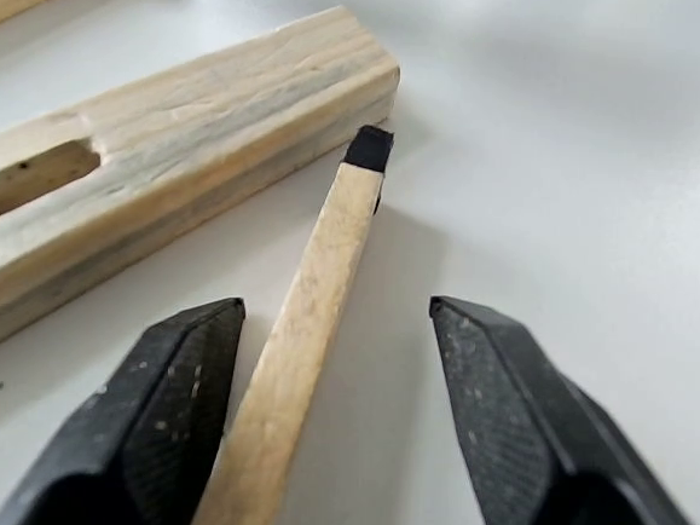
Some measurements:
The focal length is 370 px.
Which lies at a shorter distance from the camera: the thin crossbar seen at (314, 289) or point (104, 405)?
Point (104, 405).
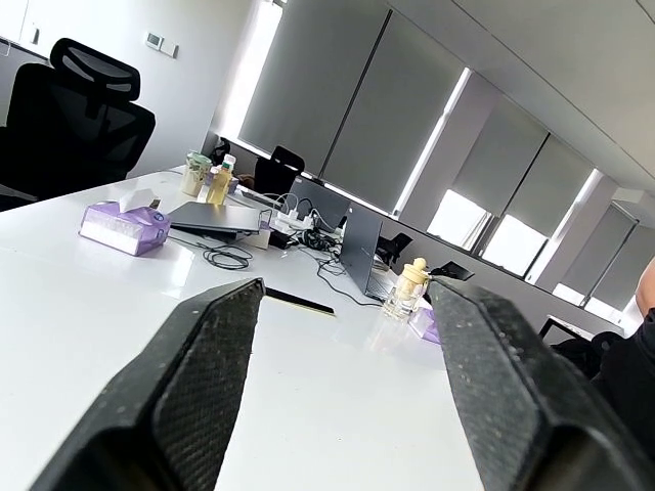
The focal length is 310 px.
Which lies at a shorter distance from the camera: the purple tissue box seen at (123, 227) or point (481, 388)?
Point (481, 388).
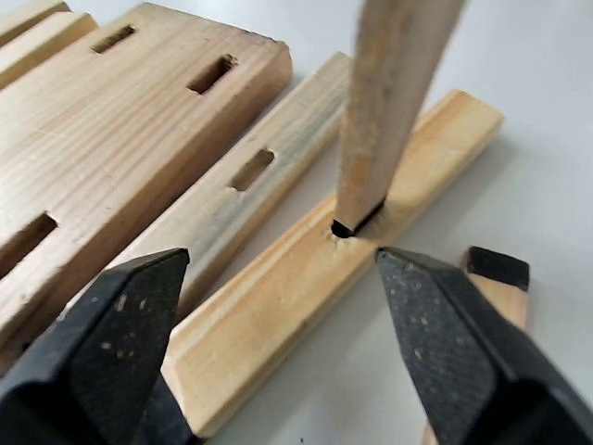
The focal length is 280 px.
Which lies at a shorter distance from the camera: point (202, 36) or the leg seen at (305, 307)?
The leg seen at (305, 307).
